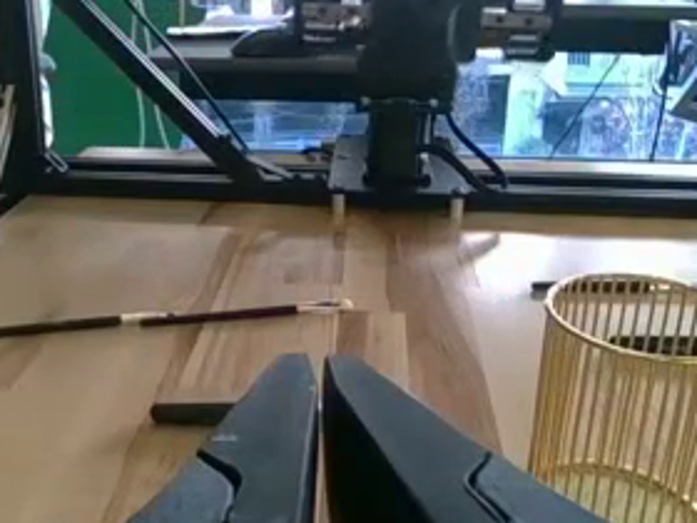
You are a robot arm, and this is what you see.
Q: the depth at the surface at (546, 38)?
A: around 59.3 cm
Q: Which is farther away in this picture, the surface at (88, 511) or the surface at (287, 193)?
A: the surface at (287, 193)
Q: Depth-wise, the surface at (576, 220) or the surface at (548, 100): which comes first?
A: the surface at (576, 220)
